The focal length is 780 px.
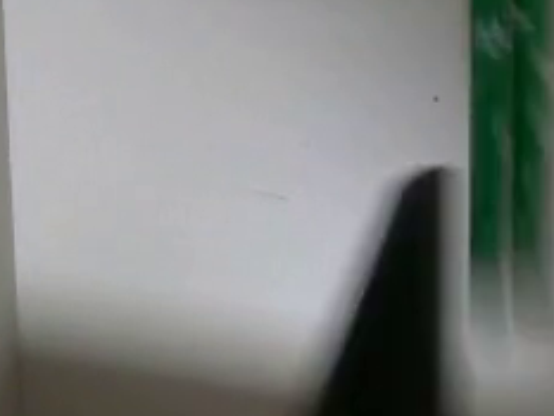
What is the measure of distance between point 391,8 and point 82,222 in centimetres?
9.4

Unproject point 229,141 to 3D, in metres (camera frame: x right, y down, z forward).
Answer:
(-0.010, -0.016, 0.191)

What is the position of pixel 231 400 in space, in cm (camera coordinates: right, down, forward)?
(-1.1, 5.4, 22.5)

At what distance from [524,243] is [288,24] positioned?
0.262ft

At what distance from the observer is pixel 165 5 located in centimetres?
17.9

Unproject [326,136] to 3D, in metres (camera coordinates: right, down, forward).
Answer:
(0.012, -0.017, 0.186)

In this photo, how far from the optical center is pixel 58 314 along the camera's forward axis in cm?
22.2

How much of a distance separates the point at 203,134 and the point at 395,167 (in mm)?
46

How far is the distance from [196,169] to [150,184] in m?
0.012

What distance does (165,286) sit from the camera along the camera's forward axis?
0.213 m

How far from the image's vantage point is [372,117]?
0.181 meters

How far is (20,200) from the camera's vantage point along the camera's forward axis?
20.8 centimetres

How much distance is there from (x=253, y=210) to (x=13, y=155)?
5.7 centimetres

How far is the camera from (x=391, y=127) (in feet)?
0.595

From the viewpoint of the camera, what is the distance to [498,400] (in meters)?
0.209

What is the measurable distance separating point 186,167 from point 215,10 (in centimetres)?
3.9

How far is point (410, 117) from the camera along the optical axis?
179mm

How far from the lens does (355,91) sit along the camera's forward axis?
0.588 ft
